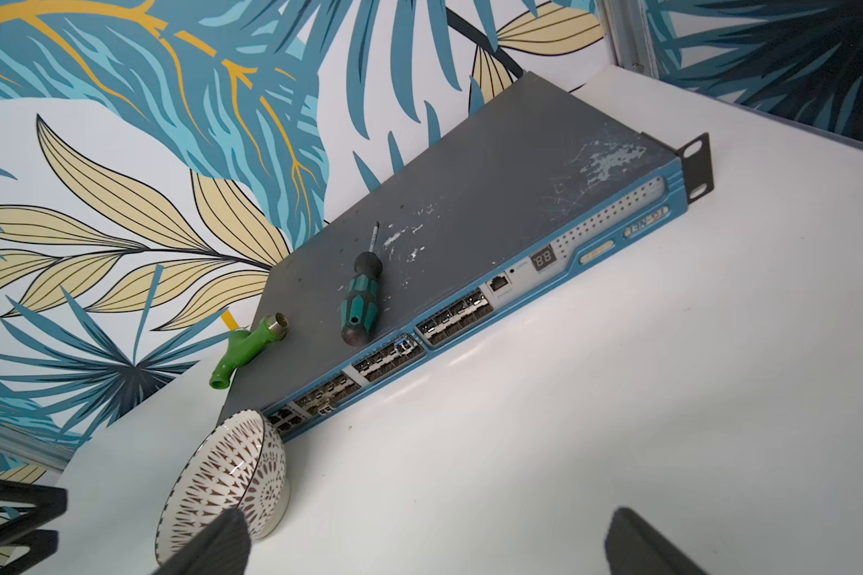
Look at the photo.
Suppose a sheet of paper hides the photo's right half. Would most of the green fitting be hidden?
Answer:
No.
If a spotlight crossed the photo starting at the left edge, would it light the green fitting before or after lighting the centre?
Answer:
Before.
